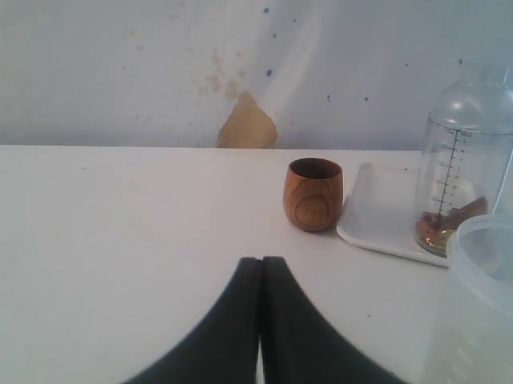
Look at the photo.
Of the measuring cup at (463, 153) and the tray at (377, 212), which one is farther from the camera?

tray

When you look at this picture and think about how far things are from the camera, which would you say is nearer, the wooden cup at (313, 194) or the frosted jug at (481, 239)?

frosted jug

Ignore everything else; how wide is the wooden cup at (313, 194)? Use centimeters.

6.2

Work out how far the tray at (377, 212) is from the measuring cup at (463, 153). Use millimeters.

142

